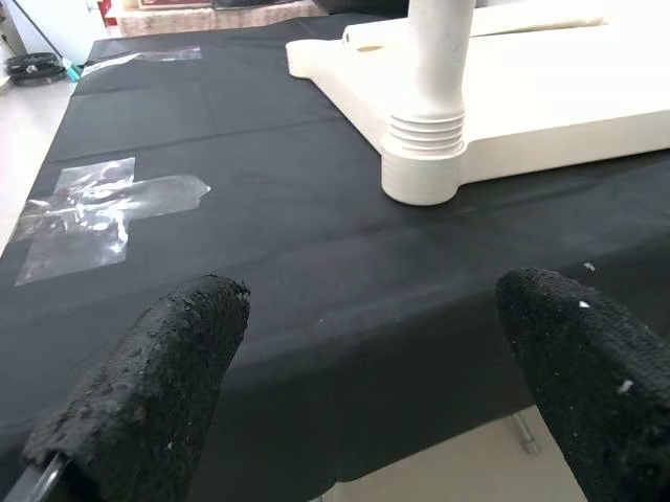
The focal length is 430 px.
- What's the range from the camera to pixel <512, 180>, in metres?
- Approx. 0.264 metres
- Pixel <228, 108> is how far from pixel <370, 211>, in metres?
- Approx. 0.217 metres
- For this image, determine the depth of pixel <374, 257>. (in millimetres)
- Approx. 211 millimetres
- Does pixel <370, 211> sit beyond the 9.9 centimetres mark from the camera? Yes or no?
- Yes
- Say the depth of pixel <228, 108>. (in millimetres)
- Approx. 389 millimetres
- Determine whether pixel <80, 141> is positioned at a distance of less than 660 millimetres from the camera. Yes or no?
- Yes
